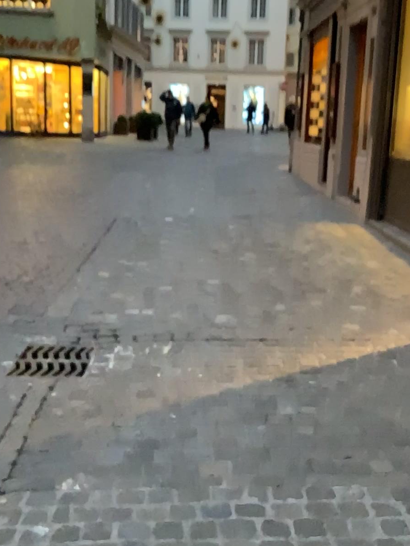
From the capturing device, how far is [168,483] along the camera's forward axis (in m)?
2.41

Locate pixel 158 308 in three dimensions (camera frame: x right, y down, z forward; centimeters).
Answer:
(-27, 21, 426)

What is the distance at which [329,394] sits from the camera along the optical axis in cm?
312

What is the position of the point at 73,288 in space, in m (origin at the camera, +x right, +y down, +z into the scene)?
(-0.83, 0.10, 4.62)

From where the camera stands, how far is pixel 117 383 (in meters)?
3.21

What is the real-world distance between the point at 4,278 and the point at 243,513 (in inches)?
117

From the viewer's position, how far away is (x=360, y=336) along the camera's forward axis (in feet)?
12.5

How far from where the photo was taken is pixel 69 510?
2243 millimetres

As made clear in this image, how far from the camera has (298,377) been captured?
330 cm

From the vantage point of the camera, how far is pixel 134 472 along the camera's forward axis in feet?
8.09

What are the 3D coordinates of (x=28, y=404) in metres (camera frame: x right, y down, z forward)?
(-0.71, 0.53, 2.99)

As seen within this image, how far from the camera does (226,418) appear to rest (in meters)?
2.89

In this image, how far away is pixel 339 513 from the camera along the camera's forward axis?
2242 mm
